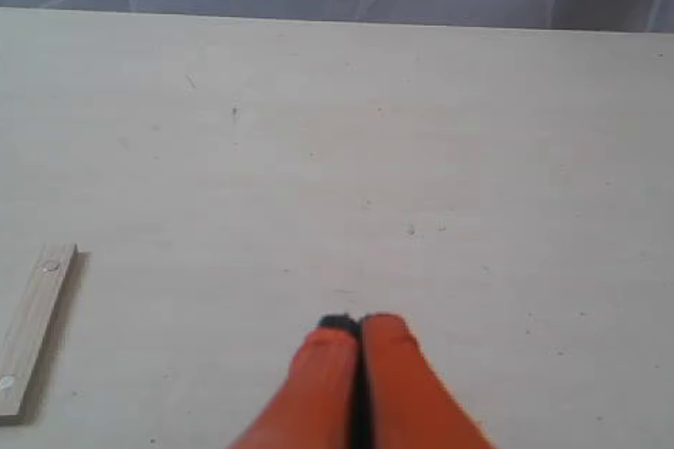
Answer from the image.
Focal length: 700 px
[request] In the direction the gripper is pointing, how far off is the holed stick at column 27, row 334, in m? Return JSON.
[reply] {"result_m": 0.195}
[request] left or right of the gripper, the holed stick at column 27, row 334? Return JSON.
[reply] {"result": "left"}
